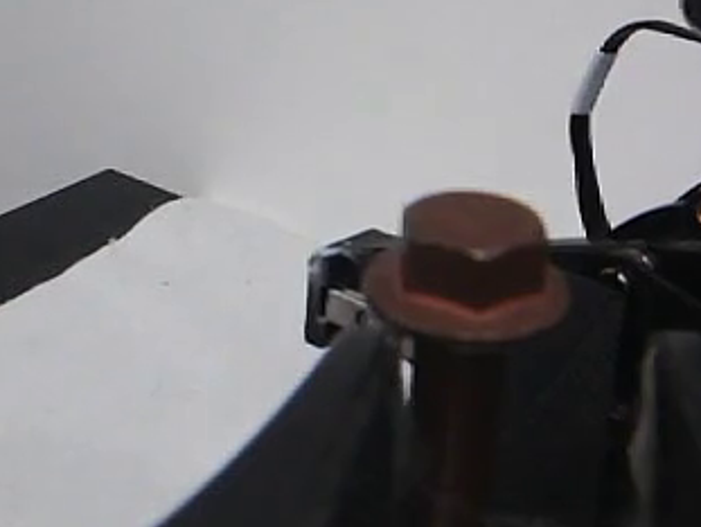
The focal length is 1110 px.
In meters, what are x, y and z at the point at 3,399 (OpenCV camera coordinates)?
(-0.169, 0.065, 0.599)

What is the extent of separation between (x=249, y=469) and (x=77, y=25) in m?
0.735

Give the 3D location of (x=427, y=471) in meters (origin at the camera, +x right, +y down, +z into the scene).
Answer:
(0.008, 0.021, 0.118)

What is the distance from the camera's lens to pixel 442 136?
27.26 inches

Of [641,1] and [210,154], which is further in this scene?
[210,154]

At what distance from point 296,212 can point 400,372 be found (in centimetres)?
65.3

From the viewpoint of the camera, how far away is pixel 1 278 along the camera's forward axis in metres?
0.679

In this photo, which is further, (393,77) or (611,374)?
(393,77)

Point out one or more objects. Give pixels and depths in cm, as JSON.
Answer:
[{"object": "bolt", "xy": [467, 356], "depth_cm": 10.9}]

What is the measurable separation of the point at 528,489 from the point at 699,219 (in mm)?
59

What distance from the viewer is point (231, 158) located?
770 mm

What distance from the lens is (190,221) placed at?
0.749 metres

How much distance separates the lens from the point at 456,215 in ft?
0.353

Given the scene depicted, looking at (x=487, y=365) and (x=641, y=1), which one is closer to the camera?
(x=487, y=365)

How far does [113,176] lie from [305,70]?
17.0cm

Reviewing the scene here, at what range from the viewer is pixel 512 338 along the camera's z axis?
0.104 meters

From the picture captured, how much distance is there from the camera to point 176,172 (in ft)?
2.609

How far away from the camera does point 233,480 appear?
3.56 inches
